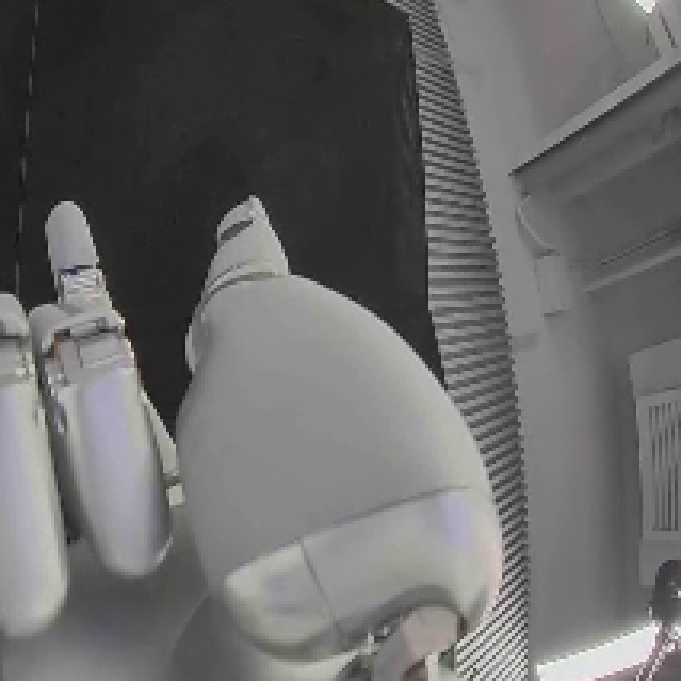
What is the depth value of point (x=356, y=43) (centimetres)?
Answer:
roughly 124.7 centimeters
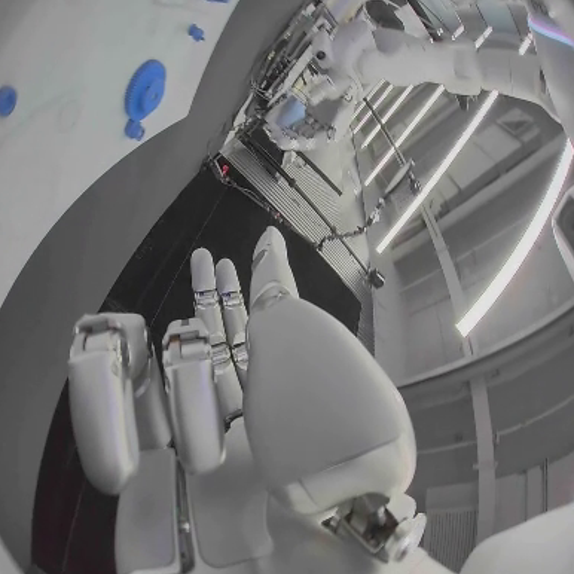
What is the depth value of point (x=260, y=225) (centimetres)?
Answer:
roughly 113.4 centimeters
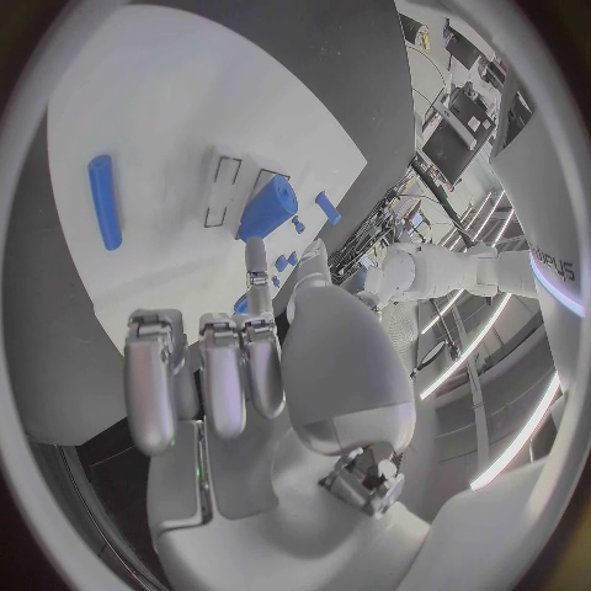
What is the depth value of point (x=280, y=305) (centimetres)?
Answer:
roughly 68.8 centimeters
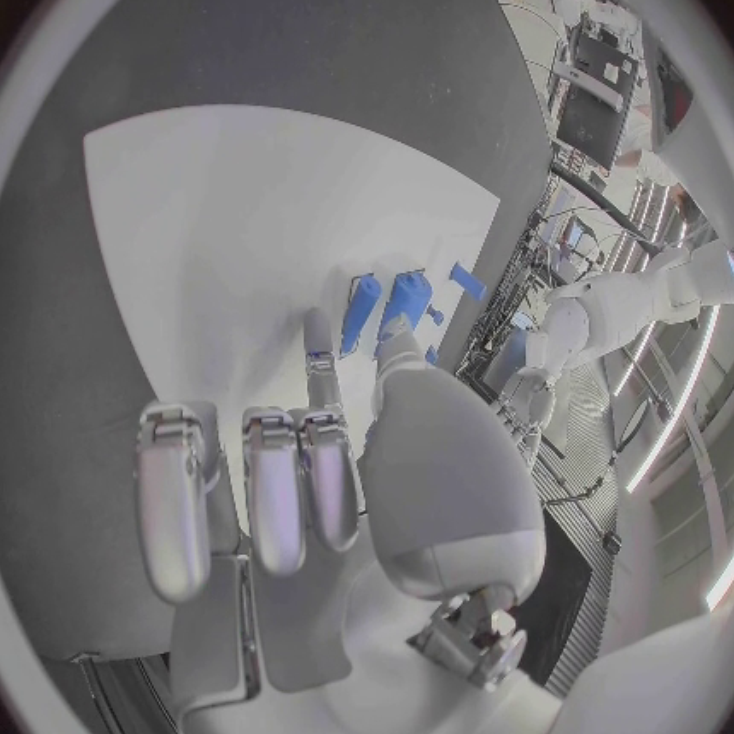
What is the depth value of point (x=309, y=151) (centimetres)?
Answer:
roughly 8.5 centimeters
